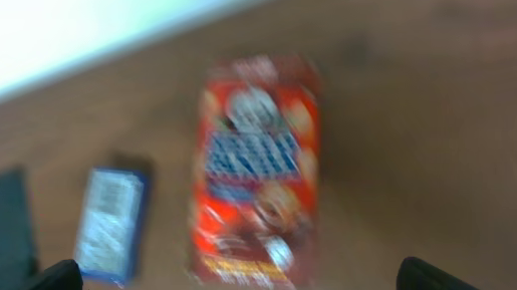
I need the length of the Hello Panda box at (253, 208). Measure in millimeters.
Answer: It measures roughly 143mm.
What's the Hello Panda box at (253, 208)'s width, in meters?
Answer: 0.08m or so.
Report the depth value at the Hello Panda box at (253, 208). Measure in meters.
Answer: Looks like 0.19m.
